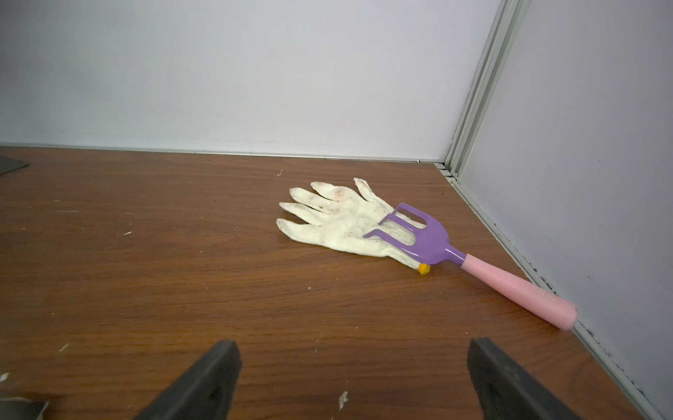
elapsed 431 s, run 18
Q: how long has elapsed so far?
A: 431 s have elapsed.
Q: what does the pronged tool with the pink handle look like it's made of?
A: It looks like plastic.
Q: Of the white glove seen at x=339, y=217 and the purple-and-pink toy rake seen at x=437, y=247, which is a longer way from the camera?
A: white glove
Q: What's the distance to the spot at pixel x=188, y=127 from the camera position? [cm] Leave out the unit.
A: 41.5
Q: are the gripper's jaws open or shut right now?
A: open, nothing between them
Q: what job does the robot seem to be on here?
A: It's probably about to pick up or move the glove or the small fork-like tool on the table.
